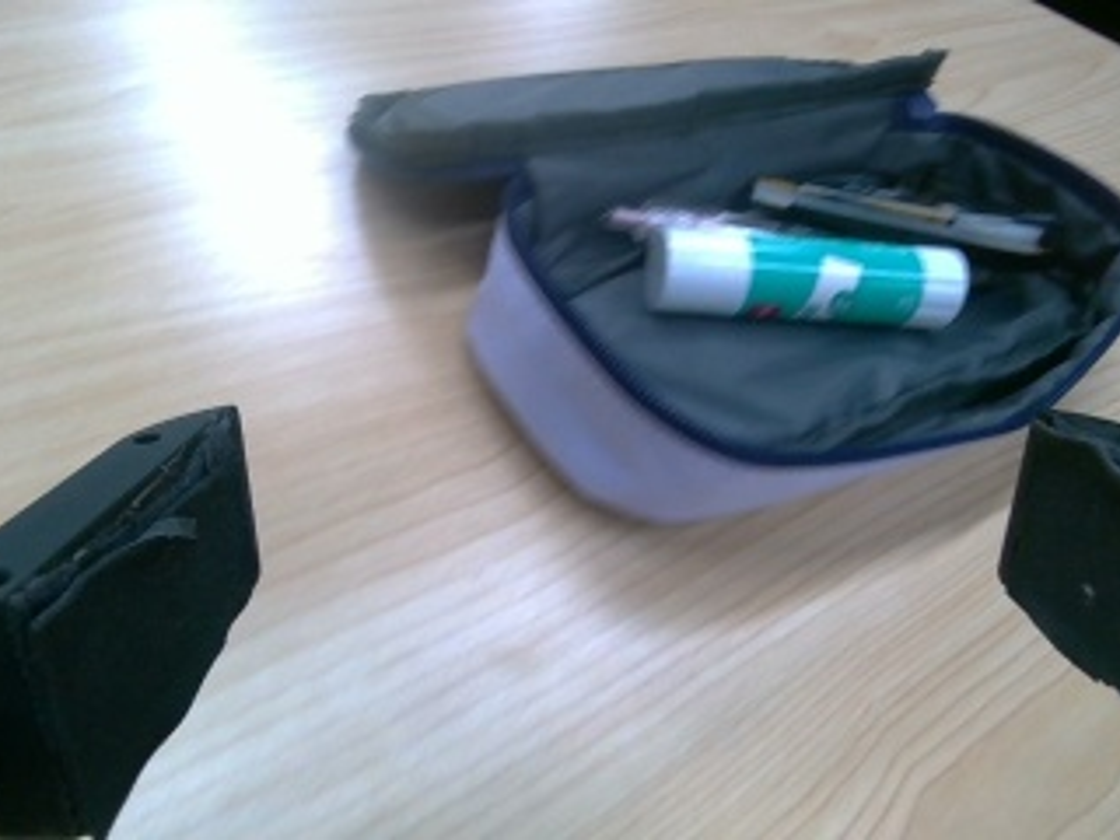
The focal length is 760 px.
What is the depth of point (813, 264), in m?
0.229
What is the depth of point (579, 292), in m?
0.236
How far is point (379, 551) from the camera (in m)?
0.181
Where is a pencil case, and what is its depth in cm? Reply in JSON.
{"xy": [887, 393], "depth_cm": 21.7}
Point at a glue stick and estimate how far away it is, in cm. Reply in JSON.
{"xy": [733, 271], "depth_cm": 22.5}
